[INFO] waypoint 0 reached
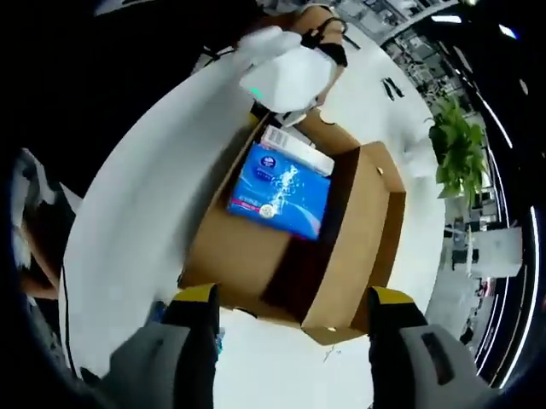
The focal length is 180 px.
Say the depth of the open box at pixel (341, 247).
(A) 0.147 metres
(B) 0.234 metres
(B) 0.234 metres
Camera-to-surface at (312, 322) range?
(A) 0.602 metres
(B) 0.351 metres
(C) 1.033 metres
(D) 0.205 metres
(D) 0.205 metres
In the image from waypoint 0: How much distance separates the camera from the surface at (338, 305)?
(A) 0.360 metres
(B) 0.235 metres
(B) 0.235 metres
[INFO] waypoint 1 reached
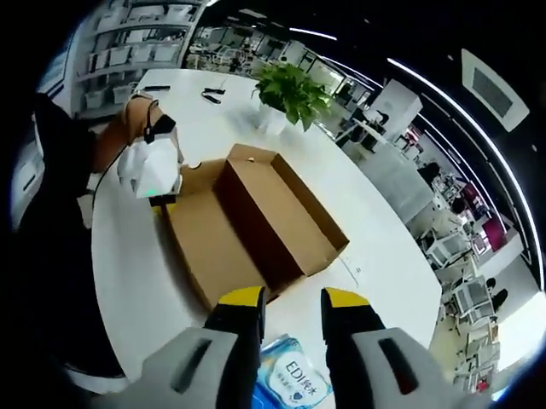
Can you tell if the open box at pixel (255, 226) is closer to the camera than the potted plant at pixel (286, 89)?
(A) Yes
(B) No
(A) Yes
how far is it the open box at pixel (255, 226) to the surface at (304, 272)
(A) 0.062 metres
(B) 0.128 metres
(B) 0.128 metres
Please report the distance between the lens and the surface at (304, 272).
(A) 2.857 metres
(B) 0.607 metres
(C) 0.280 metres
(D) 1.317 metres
(C) 0.280 metres
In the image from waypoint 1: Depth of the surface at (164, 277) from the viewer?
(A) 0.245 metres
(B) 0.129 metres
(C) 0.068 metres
(A) 0.245 metres
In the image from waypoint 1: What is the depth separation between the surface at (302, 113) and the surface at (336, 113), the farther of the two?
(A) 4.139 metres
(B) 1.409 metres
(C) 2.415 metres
(A) 4.139 metres
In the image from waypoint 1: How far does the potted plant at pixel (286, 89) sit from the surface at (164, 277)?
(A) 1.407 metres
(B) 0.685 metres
(B) 0.685 metres
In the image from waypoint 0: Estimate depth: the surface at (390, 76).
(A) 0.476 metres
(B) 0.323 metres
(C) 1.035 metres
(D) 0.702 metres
(D) 0.702 metres
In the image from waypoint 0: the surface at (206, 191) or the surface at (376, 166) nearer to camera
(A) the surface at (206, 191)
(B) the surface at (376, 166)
(A) the surface at (206, 191)
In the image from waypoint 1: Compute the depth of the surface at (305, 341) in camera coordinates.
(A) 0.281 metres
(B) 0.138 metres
(A) 0.281 metres
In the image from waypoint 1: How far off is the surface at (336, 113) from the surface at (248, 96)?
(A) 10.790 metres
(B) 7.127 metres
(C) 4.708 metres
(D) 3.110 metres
(C) 4.708 metres
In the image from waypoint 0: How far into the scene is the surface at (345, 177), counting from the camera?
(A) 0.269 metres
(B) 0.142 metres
(A) 0.269 metres
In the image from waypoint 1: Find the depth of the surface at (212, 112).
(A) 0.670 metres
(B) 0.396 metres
(A) 0.670 metres
